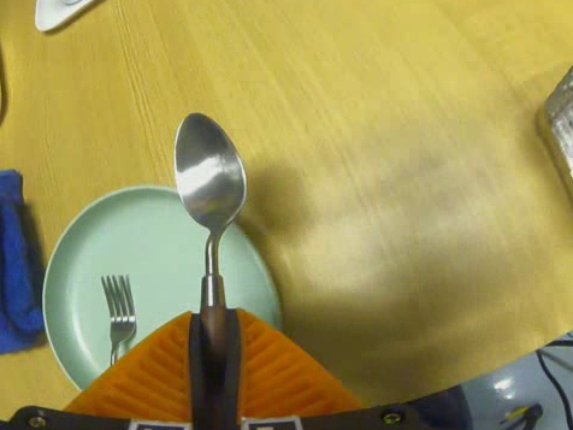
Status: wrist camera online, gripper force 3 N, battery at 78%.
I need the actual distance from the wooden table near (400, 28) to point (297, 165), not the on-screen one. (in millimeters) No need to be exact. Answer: 145 mm
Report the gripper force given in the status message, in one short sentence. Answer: The gripper force is 3 N.
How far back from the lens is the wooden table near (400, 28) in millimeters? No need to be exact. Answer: 258 mm
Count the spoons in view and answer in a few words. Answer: Just one spoon.
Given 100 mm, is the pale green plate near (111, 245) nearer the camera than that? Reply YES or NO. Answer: NO
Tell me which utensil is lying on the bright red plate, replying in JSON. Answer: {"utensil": "fork", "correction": "the plate is pale green, not bright red"}
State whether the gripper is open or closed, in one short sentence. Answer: The gripper is closed around the handle of a spoon.
